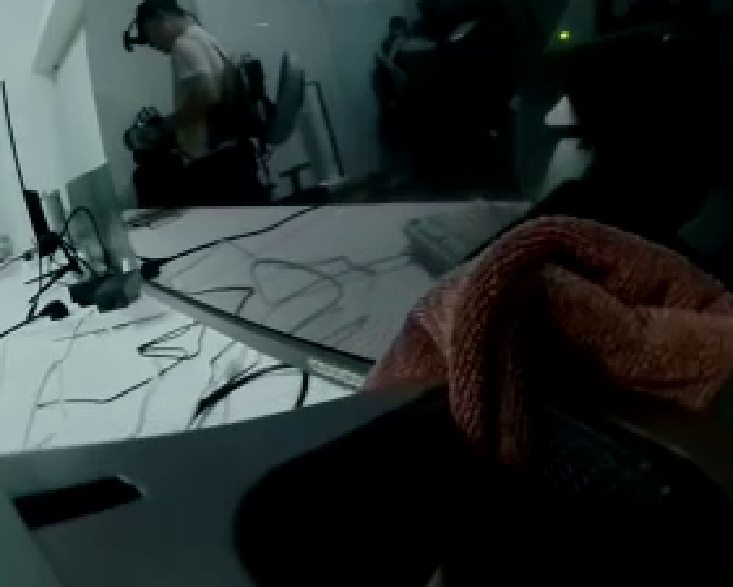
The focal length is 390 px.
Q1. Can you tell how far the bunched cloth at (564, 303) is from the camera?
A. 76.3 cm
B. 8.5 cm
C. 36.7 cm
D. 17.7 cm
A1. B

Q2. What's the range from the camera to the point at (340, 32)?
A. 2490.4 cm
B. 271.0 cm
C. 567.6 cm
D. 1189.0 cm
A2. B

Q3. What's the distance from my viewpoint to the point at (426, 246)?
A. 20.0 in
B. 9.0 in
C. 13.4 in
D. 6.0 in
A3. A

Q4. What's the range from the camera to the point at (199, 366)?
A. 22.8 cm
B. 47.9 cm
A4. B

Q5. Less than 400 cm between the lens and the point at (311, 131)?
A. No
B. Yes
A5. B

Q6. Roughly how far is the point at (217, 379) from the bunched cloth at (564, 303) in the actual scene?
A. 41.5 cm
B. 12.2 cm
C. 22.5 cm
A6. A

